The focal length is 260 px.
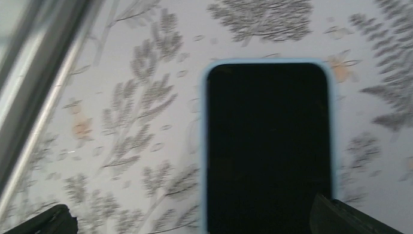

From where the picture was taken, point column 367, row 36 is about 16.0 centimeters away.
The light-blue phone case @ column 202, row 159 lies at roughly 15.4 centimeters from the camera.
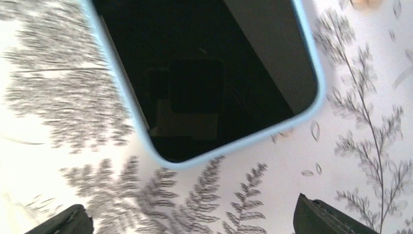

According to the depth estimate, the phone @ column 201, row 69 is 10.7 centimeters from the camera.
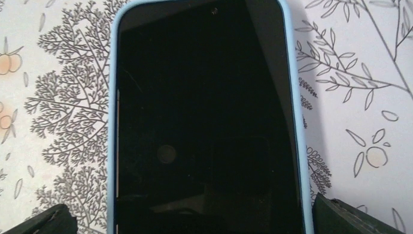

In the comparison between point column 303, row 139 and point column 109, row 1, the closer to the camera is point column 303, row 139.
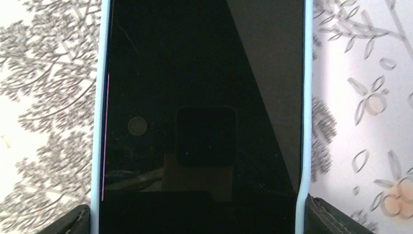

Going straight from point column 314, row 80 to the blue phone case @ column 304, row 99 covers 1.2 centimeters.
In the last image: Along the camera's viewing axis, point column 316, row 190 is 10.3 centimeters out.
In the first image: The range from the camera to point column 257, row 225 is 14.4 centimeters.
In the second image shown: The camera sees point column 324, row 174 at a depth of 12.0 centimeters.
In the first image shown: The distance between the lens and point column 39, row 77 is 16.0 centimeters.
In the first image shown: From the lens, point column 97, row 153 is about 15.5 centimeters away.
